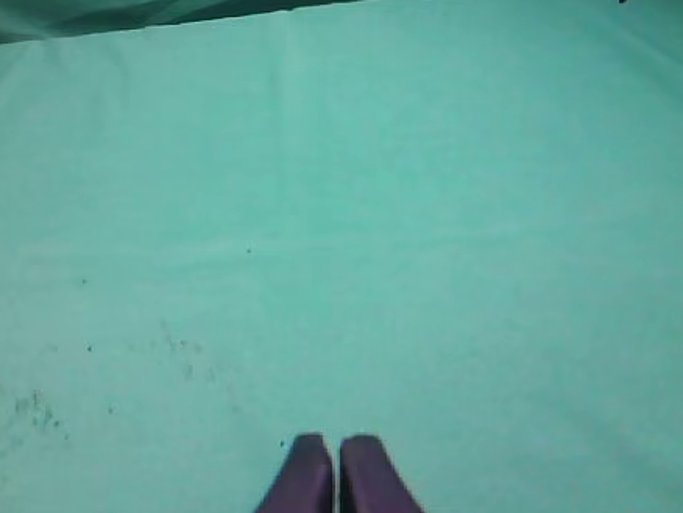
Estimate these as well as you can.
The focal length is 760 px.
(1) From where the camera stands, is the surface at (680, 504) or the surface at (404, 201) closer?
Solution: surface at (680, 504)
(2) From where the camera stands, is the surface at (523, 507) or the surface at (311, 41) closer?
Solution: surface at (523, 507)
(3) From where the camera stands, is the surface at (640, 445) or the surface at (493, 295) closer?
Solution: surface at (640, 445)
